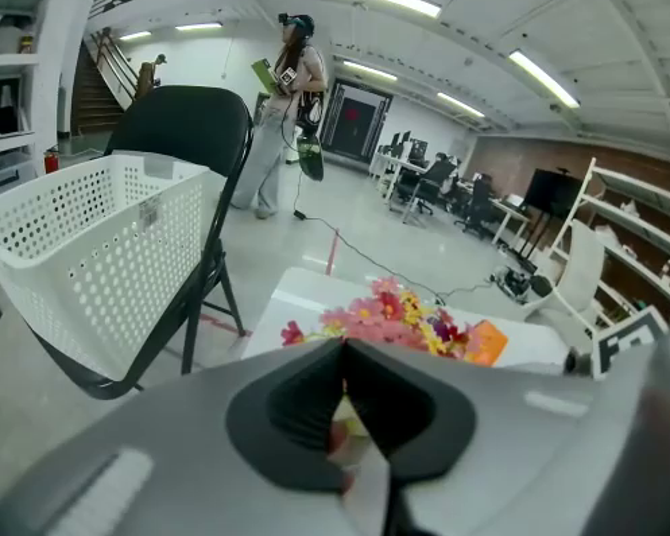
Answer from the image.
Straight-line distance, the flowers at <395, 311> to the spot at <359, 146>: 5.9 m.
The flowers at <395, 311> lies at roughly 0.2 m from the camera.
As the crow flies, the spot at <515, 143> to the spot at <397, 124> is 3.1 m.
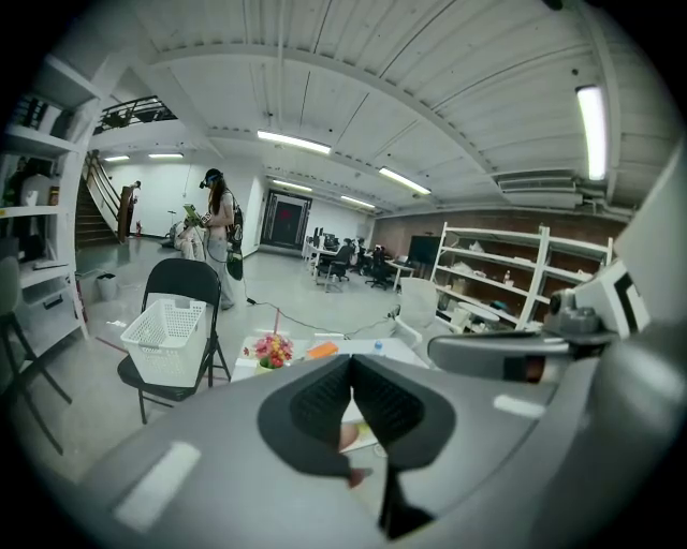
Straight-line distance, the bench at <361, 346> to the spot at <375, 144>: 3.1 m.
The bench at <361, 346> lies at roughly 0.9 m from the camera.
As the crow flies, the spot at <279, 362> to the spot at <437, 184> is 4.3 m.
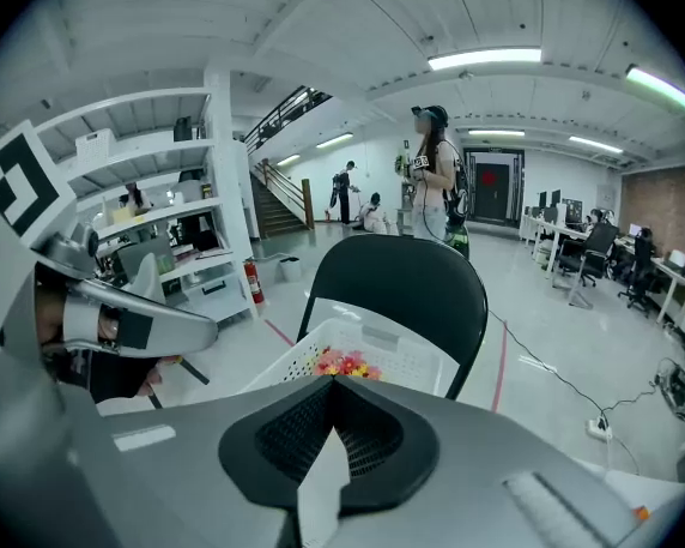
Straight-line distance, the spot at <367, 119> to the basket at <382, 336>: 4.8 m.
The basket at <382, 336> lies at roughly 0.3 m from the camera.
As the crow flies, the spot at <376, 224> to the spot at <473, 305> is 3.2 m.
